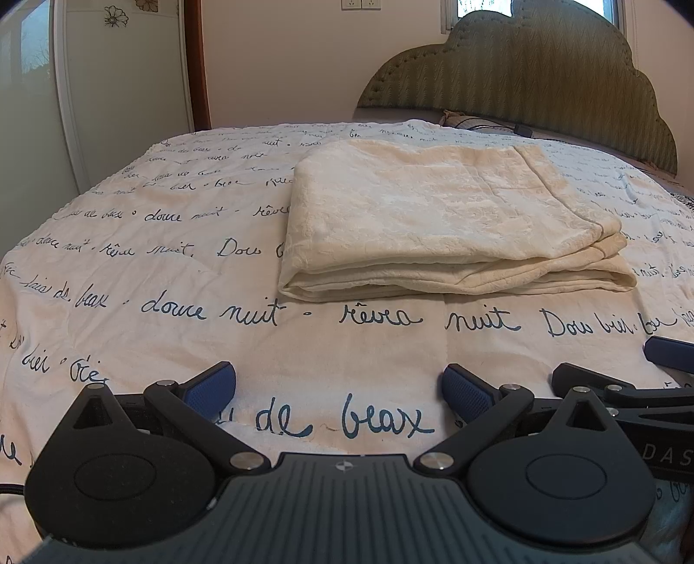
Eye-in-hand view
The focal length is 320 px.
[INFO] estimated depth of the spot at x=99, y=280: 19.9 cm
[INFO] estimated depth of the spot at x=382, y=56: 114.4 cm
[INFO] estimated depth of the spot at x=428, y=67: 113.0 cm
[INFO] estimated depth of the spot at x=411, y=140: 51.3 cm
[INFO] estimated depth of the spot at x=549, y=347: 15.3 cm
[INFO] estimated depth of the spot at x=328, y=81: 123.0 cm
